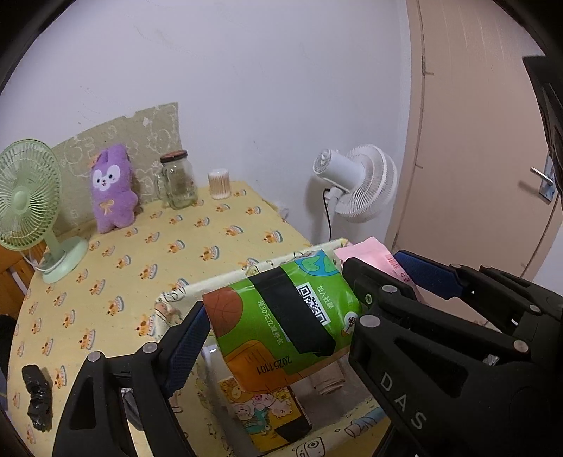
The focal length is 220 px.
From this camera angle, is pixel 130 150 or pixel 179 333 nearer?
pixel 179 333

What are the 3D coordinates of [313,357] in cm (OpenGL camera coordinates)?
(1.3, -4.9, -8.6)

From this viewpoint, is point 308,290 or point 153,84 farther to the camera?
point 153,84

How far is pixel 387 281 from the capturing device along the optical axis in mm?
95

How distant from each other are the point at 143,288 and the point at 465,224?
1196mm

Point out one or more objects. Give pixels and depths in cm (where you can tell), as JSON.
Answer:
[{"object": "green desk fan", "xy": [28, 204]}, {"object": "open fabric storage box", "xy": [246, 272]}, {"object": "purple plush rabbit", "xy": [112, 190], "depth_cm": 39.8}, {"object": "yellow tablecloth", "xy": [176, 246], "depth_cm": 38.3}, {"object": "cotton swab tub", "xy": [220, 185], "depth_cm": 53.3}, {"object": "glass jar", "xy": [178, 181]}]

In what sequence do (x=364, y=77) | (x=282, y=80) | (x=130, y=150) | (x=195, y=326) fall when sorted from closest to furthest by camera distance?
(x=195, y=326) → (x=130, y=150) → (x=282, y=80) → (x=364, y=77)

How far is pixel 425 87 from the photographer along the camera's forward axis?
0.66 meters

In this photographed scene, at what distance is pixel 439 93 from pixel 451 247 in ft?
2.53

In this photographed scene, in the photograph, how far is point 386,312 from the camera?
2.90 inches

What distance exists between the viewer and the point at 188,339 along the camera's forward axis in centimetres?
8.0

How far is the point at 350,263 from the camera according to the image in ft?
0.41

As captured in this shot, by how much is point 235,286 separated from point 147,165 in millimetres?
601

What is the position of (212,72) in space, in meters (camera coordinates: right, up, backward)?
(-0.204, 0.496, -0.445)

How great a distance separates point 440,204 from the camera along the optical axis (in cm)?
86.8

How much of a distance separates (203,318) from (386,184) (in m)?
0.66

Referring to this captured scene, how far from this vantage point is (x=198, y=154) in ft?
1.88

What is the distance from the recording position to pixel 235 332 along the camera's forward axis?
88mm
